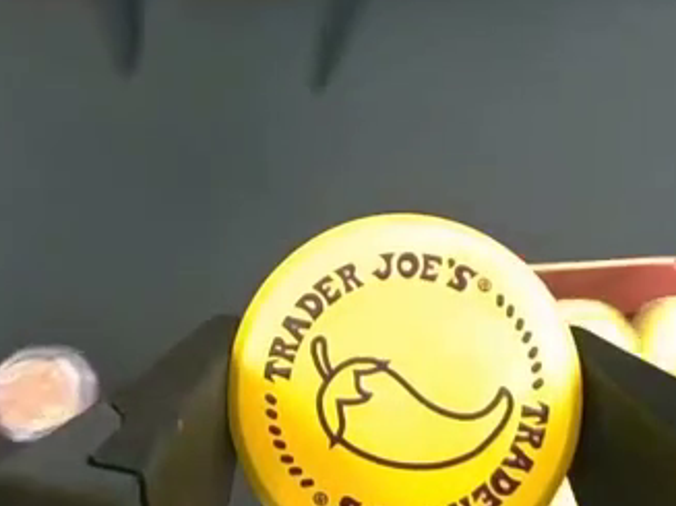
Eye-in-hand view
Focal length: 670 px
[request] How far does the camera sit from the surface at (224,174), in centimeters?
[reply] 37.0 cm.
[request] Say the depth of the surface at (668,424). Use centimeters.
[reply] 7.1 cm.
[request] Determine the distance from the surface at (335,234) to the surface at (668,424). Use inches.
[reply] 1.8 in.
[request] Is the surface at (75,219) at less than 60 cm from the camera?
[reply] Yes.
